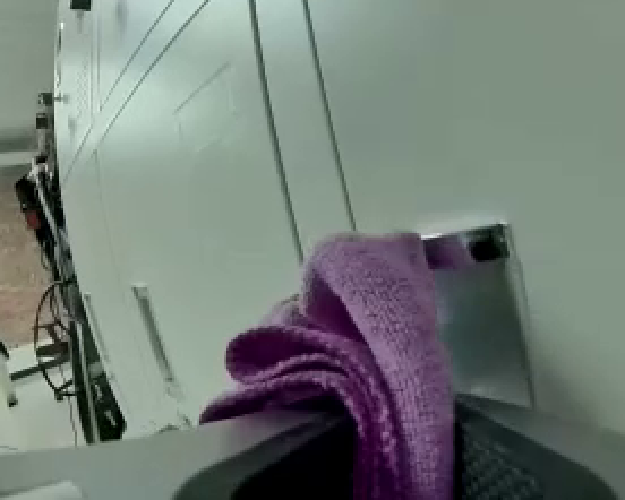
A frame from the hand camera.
Which is farther away in this picture, the point at column 173, row 55 or the point at column 404, row 161?
Answer:
The point at column 173, row 55
Determine the distance from the point at column 173, row 55 to the purple knitted cloth seen at column 386, row 424. (in m)
Answer:
0.233 meters
Based on this photo, what's the distance between the point at column 404, row 161 and the shiny metal latch plate seen at column 492, row 322 (m)?
Answer:
0.060 meters
Distance from the point at column 558, row 302 to the point at column 476, row 87 (m)?
Answer:
0.068 meters
Tell me if the point at column 578, row 200 is nearer to the camera than 0.05 meters.
Answer:
No
Please tell me the depth of the shiny metal latch plate seen at column 492, row 322 as seen from the camera. (in m)
Answer:
0.096 meters
How far is the purple knitted cloth seen at column 386, row 424 from where the picture was taken (m)?
Answer:
0.082 meters
